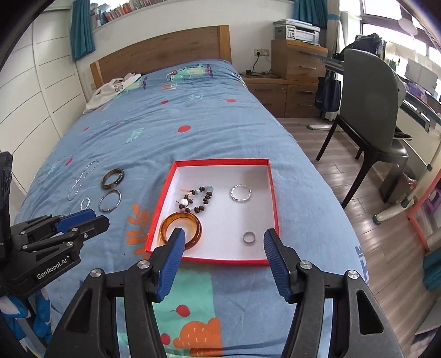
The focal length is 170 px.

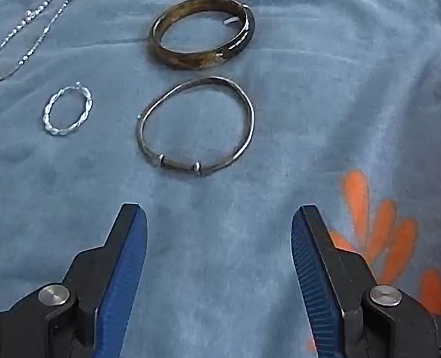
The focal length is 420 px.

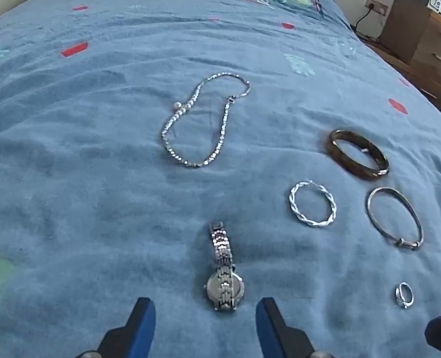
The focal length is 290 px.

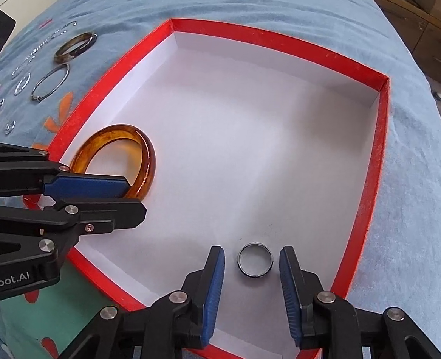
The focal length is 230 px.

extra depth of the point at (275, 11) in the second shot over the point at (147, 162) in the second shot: 1.6 inches
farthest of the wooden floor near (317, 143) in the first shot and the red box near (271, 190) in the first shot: The wooden floor
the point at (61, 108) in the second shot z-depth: 10.9 inches
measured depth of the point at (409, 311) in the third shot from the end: 3.0 inches
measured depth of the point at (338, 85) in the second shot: 9.5 inches
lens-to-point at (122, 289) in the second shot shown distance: 3.7 inches
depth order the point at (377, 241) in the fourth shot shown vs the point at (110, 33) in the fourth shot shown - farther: The point at (110, 33) in the fourth shot shown
